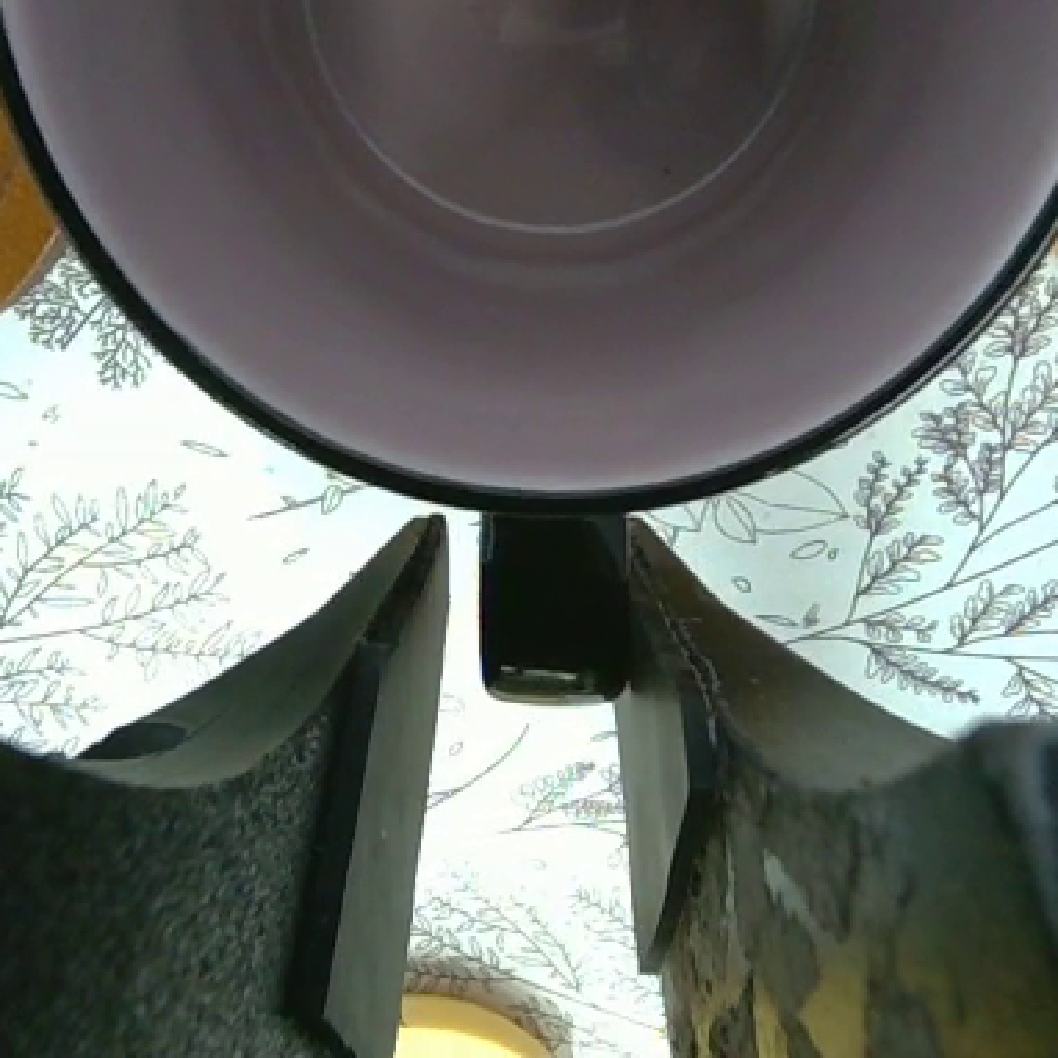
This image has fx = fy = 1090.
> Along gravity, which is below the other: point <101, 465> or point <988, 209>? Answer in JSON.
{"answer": "point <101, 465>"}
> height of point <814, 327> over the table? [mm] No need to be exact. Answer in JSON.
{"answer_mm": 85}
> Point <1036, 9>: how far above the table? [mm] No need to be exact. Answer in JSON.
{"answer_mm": 86}
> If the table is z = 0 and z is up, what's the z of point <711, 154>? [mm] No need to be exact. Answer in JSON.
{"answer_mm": 15}
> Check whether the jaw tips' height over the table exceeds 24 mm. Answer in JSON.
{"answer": true}
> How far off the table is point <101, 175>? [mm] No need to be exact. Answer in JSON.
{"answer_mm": 93}
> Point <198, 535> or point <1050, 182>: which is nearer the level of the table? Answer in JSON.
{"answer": "point <198, 535>"}
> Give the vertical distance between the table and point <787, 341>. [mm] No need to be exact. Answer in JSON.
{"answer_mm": 85}
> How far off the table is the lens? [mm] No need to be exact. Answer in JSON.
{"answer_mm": 181}
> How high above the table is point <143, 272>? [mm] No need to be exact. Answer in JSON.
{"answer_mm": 94}
